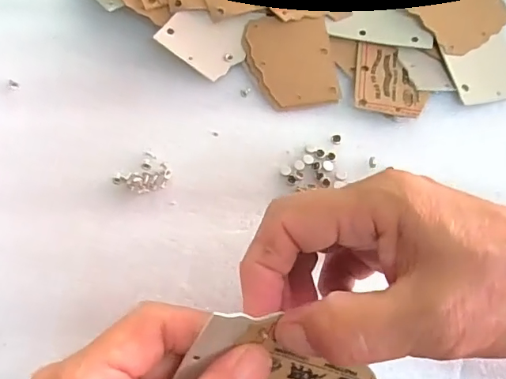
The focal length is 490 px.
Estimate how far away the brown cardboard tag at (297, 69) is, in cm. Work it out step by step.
Edge pixels: (246, 63), (334, 63)
Physical size ≈ 6.0 cm
Size in pixels = 334 − 246 = 88 px
Depth = focal length × physical size ÷ size in pixels = 490 × 6.0 ÷ 88 = 33.4 cm
